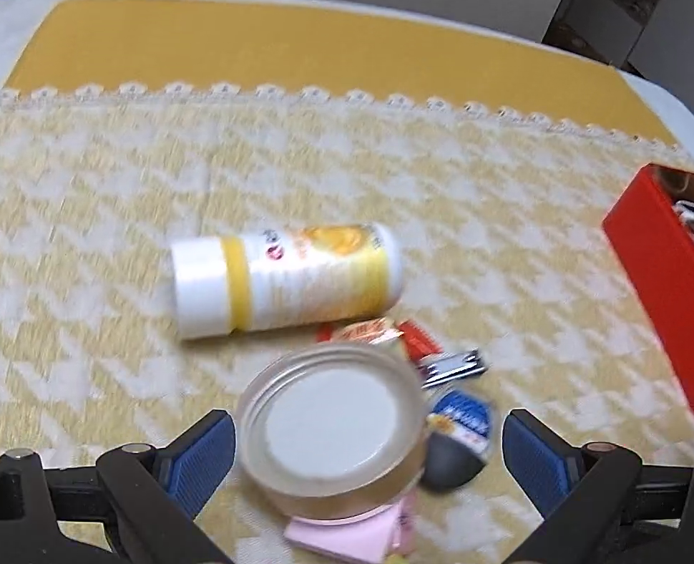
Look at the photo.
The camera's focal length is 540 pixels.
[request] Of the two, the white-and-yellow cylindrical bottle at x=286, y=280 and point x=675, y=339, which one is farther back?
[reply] Point x=675, y=339
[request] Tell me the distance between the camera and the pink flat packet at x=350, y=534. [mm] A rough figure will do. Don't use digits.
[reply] One hundred eighty-four millimetres
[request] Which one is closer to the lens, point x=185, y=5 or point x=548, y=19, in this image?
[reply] Point x=185, y=5
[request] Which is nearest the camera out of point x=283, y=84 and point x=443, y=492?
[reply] Point x=443, y=492
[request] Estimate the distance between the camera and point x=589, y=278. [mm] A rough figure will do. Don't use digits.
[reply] Three hundred forty-one millimetres
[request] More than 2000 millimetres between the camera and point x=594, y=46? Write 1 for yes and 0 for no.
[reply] 1
